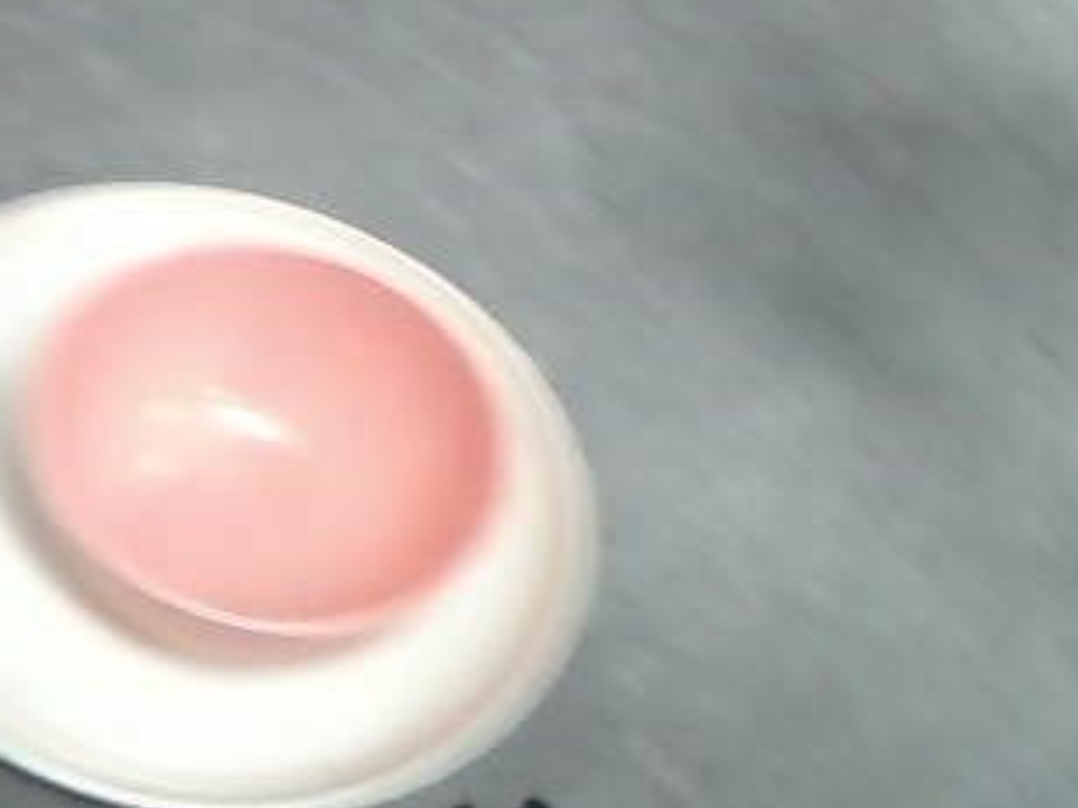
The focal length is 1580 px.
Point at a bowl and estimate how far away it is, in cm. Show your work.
Pixel: (253, 431)
Endpoints: (19, 405), (497, 473)
Apparent span = √((497 − 19)² + (473 − 405)²) = 483 px
Actual span ≈ 12.5 cm
Distance from the camera = focal length × actual span ÷ apparent span = 1580 × 12.5 ÷ 483 = 40.9 cm
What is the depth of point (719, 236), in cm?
57.2
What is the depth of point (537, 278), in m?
0.534
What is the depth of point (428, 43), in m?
0.592
